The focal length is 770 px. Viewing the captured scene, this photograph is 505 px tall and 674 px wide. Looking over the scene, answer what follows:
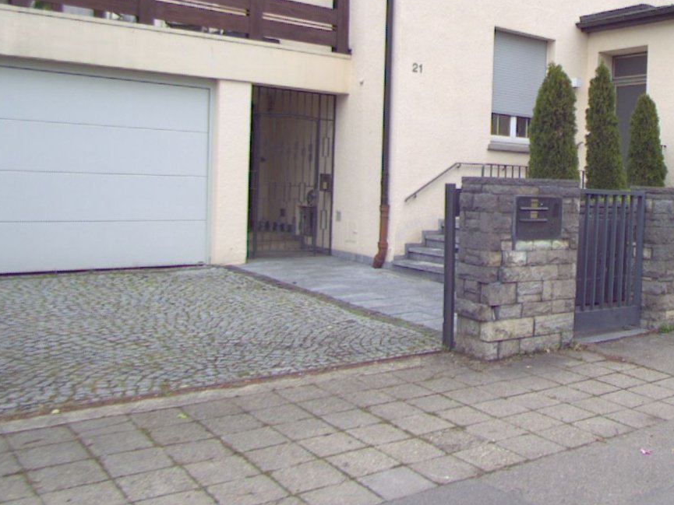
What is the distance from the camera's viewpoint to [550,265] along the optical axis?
6.34 m

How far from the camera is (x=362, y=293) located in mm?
9096

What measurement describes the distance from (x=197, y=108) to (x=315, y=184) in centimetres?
235

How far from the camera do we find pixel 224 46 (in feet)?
36.4

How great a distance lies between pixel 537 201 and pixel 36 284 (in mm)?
5884

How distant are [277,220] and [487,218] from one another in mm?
8493

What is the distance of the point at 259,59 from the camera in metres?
11.4

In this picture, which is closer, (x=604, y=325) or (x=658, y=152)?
(x=604, y=325)

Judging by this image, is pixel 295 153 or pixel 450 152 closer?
pixel 450 152

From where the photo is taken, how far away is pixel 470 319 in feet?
20.7

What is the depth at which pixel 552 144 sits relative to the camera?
31.4 feet

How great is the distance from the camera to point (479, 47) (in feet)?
37.9

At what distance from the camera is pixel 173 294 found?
894cm

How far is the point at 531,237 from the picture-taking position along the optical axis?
6.21m

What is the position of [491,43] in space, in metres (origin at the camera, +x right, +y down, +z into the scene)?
(2.39, -3.14, 11.73)

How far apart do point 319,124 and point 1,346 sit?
23.7 ft

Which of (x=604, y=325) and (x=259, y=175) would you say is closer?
(x=604, y=325)

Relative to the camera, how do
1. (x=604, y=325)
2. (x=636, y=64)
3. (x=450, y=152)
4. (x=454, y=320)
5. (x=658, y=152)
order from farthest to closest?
(x=636, y=64) → (x=450, y=152) → (x=658, y=152) → (x=604, y=325) → (x=454, y=320)

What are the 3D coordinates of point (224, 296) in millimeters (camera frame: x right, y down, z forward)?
(-1161, 450, 8719)

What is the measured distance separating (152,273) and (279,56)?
137 inches

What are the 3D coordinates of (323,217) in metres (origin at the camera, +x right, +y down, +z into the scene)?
(-0.19, -0.56, 12.96)

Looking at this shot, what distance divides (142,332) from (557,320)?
11.8 ft

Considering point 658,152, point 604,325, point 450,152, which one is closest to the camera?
point 604,325
